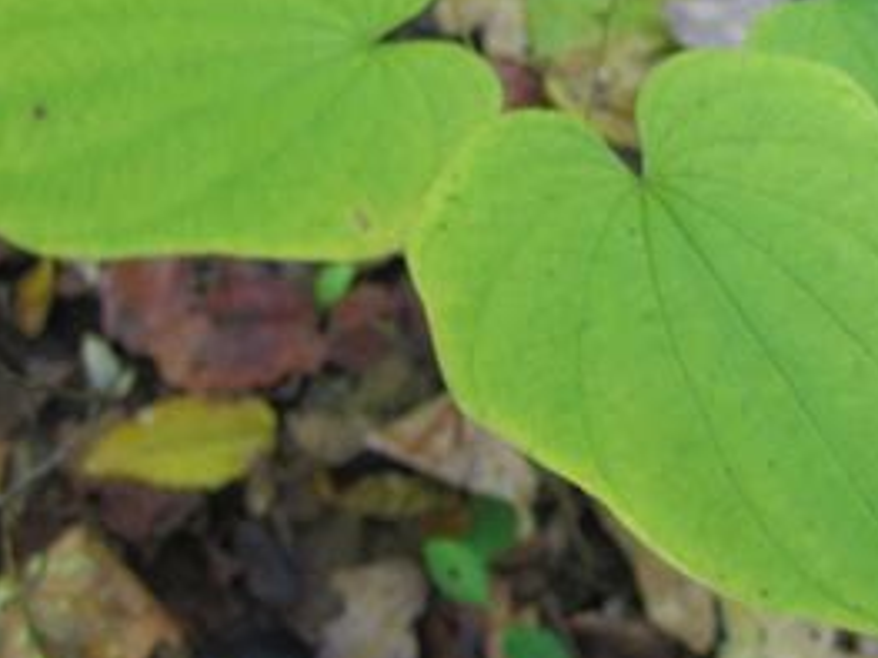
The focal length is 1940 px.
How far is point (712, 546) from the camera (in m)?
0.24
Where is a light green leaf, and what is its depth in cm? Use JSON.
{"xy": [188, 75], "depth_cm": 27.3}
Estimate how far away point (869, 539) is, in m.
0.24
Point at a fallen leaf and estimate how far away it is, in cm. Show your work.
Position in the image: (211, 322)
Endpoints: (105, 298), (322, 345)
Size in pixels = √((322 - 105)² + (345 - 298)²) = 222 px
Real size ≈ 4.1 cm
Distance from the camera = focal length · real size / size in pixels = 1940 · 4.1 / 222 = 35.8 cm
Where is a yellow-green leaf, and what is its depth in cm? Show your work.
Position in the image: (185, 442)
Endpoints: (81, 465), (275, 425)
Size in pixels = √((275 - 81)² + (465 - 425)²) = 198 px
Real size ≈ 3.5 cm
Distance from the camera = focal length · real size / size in pixels = 1940 · 3.5 / 198 = 34.3 cm
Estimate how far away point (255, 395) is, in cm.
35.2
